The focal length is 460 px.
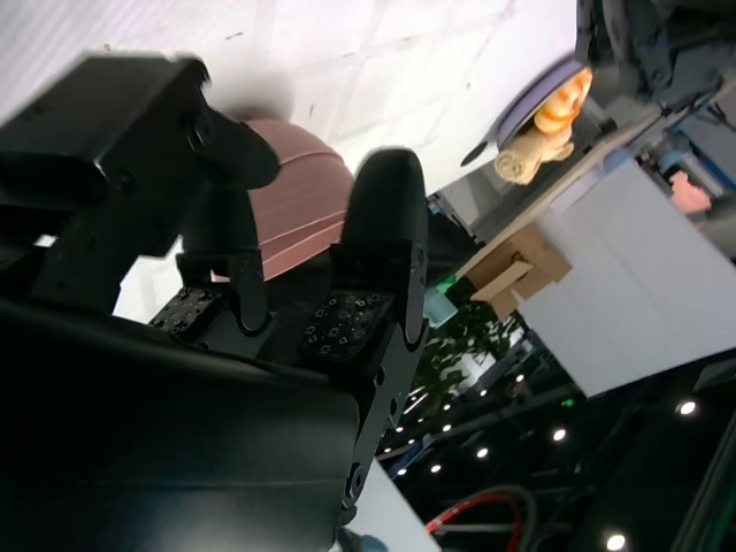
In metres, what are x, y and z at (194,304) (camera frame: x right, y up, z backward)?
(-0.050, -0.007, -0.127)

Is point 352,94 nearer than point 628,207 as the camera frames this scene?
Yes

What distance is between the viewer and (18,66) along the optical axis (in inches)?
7.37

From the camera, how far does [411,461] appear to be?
4.555 meters

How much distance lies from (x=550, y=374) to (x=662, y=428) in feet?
3.785

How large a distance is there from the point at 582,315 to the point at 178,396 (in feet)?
7.603

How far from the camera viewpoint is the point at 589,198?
1.985 meters

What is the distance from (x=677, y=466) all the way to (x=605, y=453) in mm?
555

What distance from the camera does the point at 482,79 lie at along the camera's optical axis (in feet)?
1.791

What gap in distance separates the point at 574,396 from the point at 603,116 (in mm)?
3048

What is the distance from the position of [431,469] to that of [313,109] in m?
4.744

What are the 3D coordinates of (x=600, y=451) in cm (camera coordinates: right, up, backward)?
(168.7, -126.9, -330.3)

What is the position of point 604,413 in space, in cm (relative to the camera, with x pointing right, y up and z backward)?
(191.5, -110.7, -369.9)

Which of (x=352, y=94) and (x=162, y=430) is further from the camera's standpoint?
(x=352, y=94)

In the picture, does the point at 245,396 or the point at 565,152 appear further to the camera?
the point at 565,152

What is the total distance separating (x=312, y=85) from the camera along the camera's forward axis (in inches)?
13.29

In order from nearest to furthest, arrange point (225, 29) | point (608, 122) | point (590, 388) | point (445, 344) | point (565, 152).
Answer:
point (225, 29) → point (565, 152) → point (608, 122) → point (590, 388) → point (445, 344)

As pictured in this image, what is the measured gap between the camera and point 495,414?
4.387m

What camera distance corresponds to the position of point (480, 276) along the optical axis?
2268 mm

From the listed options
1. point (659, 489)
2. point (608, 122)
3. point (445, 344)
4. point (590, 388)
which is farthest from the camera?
point (445, 344)

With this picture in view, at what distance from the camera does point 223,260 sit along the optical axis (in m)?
0.127

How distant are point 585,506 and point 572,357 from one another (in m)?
1.452

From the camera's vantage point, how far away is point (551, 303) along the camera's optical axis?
2.227 meters
